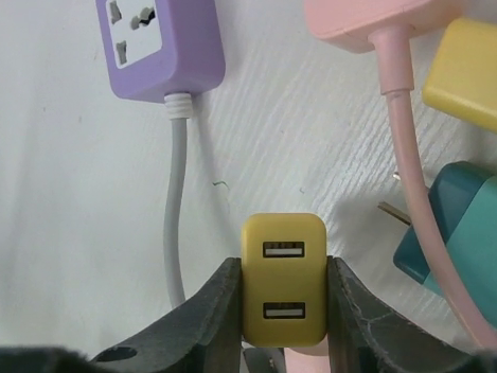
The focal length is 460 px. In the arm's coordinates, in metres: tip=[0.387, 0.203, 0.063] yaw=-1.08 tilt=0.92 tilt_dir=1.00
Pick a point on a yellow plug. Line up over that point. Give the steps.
Yellow plug: pixel (283, 237)
Spot straight below the gripper: (284, 265)
Error right in the picture ≈ 0.006 m
Error up in the picture ≈ 0.011 m
Picture right, in the arm's axes = (cos(yaw), sin(yaw)) = (cos(-1.08), sin(-1.08)) = (0.471, -0.882)
Picture up, in the arm's axes = (-sin(yaw), cos(yaw)) = (0.882, 0.471)
Move = error right × picture right + error up × picture up = 0.006 × (0.471, -0.882) + 0.011 × (0.882, 0.471) = (0.013, 0.000) m
New position = tip + move = (0.387, 0.203) + (0.013, 0.000) = (0.400, 0.203) m
Distance to move = √(0.013² + 0.000²) = 0.013 m
Lined up before moving (within 0.02 m)? 0.013 < 0.02, so yes
